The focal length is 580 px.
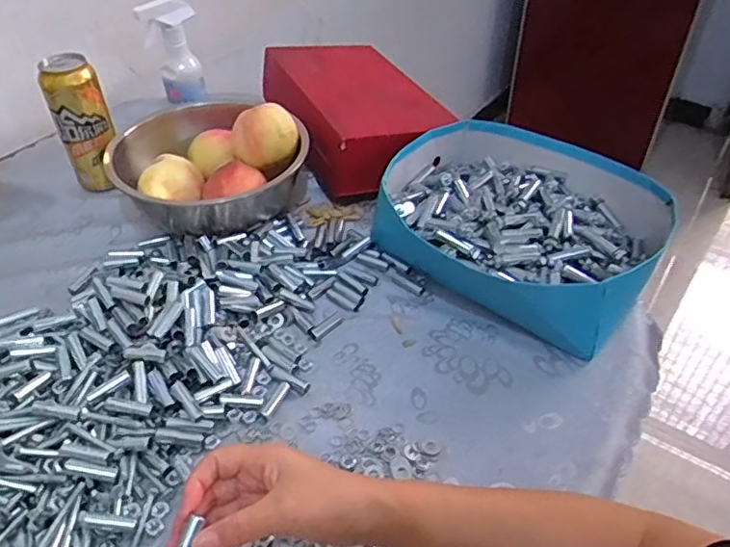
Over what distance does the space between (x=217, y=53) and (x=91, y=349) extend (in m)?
0.833

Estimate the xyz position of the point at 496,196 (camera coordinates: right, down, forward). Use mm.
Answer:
(152, -89, 674)

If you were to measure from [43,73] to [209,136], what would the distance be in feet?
0.654

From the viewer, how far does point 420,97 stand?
2.684ft

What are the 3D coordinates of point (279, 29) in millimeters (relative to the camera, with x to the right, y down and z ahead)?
(-188, -538, 1285)

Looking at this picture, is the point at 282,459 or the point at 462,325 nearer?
the point at 282,459

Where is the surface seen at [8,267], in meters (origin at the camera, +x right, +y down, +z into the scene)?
(-0.416, -0.007, 0.678)

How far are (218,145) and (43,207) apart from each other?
24.7 cm

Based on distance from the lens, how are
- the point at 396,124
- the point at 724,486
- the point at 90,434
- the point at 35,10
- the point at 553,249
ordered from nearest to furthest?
1. the point at 90,434
2. the point at 553,249
3. the point at 396,124
4. the point at 35,10
5. the point at 724,486

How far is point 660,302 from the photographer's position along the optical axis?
1.708 meters

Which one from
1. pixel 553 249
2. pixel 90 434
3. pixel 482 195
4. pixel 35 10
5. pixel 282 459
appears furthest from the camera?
pixel 35 10

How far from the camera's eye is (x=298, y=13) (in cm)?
129.7

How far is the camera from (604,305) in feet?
1.759

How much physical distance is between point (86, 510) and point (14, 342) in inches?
7.38

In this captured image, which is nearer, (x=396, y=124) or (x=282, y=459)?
(x=282, y=459)

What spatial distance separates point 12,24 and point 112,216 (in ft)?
1.113

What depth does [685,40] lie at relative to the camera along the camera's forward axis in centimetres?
206.8

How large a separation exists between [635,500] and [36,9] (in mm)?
1594

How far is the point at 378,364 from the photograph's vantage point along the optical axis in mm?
577

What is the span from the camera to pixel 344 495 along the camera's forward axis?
38.4 cm

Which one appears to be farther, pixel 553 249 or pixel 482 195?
pixel 482 195

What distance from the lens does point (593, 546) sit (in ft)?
1.258

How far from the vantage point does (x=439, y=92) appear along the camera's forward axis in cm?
248.4
